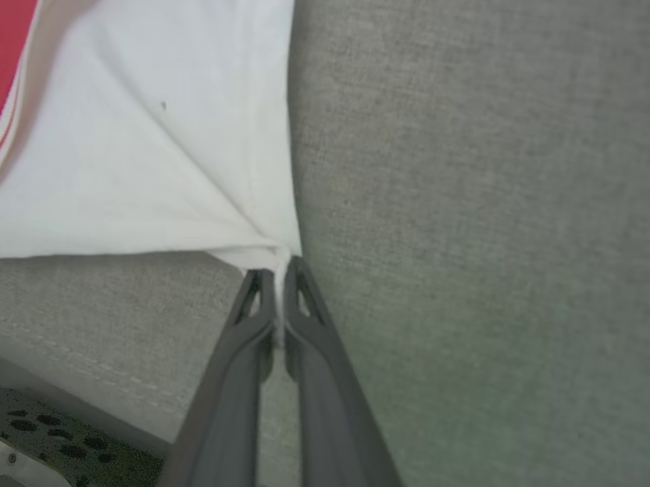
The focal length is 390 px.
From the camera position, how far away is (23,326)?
0.148 metres

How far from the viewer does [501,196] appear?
0.123m

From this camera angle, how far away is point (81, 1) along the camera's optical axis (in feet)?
0.429

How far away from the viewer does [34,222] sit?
136 mm

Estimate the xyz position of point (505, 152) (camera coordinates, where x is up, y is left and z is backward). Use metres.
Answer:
(0.028, -0.054, -0.123)

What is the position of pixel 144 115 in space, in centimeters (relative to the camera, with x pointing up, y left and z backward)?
(4.6, 6.4, -12.9)

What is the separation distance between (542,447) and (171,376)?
126 mm

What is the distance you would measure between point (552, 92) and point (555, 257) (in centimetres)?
4.9

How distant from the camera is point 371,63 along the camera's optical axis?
12.4cm

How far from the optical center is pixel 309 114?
128mm

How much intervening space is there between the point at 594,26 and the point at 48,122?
19.0 cm

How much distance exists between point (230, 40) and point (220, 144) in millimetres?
35

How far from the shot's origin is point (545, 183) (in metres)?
0.122

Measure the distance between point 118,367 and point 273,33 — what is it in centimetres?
13.7

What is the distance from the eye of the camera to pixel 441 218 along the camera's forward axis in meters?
0.125

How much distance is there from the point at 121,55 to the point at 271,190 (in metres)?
0.078

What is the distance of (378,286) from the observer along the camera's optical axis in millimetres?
127

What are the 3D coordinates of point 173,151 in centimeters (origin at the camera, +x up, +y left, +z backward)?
(3.2, 5.2, -12.7)
